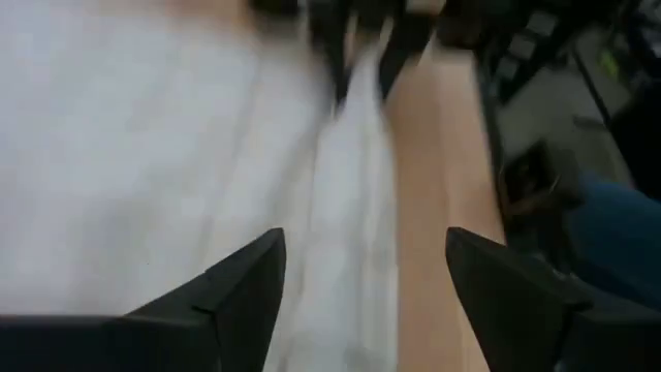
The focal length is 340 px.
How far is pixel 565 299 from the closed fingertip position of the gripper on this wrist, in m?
0.06

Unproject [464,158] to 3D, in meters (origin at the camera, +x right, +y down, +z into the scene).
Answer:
(0.109, -0.026, 0.278)

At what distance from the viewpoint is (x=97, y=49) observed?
0.22 m

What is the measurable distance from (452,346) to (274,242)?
5.87 inches

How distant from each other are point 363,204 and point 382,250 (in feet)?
0.11

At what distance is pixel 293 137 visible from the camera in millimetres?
233

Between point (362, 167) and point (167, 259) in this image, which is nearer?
point (167, 259)

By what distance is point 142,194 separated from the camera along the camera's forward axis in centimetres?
18.0

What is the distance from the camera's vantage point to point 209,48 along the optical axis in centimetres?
25.2

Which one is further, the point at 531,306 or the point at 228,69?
the point at 228,69

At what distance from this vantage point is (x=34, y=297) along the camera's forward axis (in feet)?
0.47

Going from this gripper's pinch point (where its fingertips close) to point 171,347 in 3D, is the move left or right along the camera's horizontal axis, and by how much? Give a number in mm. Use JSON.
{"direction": "left", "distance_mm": 33}

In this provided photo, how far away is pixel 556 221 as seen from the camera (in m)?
0.22

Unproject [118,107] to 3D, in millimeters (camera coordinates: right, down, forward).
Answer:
(-131, -50, 202)

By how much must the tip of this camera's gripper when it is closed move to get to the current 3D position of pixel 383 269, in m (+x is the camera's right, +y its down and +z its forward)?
(0.020, 0.029, 0.092)

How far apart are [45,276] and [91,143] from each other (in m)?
0.07

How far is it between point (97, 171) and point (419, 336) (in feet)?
0.65

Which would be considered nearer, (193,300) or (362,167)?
(193,300)

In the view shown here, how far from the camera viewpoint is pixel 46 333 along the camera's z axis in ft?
0.12

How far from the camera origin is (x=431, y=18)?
9.45 inches

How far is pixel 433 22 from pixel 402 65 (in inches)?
1.42

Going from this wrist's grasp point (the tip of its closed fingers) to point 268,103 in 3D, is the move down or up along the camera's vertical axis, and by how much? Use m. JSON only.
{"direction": "up", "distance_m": 0.081}

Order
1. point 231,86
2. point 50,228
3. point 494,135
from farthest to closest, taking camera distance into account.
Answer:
point 494,135
point 231,86
point 50,228

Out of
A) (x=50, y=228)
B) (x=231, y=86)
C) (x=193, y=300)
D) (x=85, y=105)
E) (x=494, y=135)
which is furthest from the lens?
(x=494, y=135)

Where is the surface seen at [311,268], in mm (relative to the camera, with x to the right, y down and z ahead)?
(-12, 44, 188)

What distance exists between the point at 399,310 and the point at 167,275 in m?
0.12

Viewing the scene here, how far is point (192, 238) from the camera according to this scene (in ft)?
0.58
